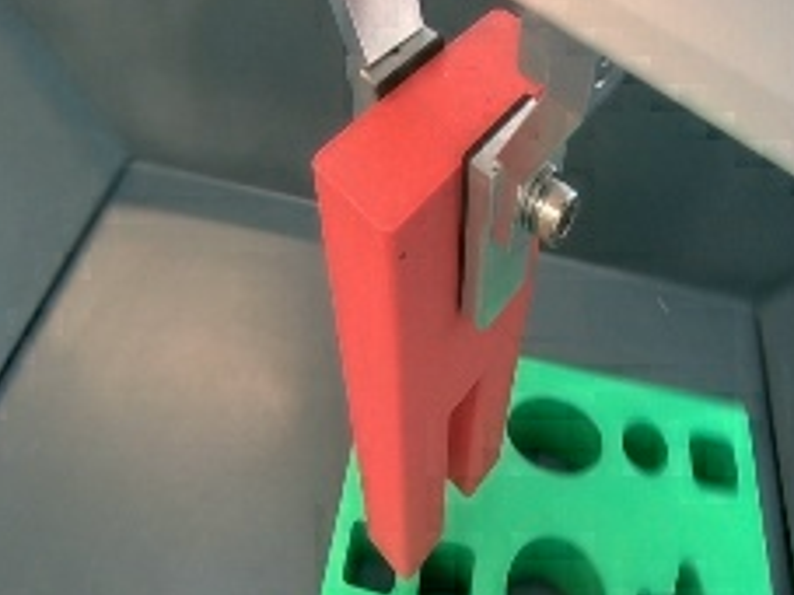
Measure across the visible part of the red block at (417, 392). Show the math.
True size ≈ 15.2 cm
Edge pixels: (411, 572), (428, 65)
Size in pixels = sqrt((428 - 411)^2 + (572 - 65)^2) = 507 px
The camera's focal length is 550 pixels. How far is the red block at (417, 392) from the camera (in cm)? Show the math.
Depth = focal length * true size / size in pixels = 550 * 15.2 / 507 = 16.5 cm
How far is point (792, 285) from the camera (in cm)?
40.6
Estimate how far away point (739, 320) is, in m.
0.423
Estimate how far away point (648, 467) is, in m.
0.336
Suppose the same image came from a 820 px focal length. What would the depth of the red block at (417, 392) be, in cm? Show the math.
Depth = focal length * true size / size in pixels = 820 * 15.2 / 507 = 24.6 cm
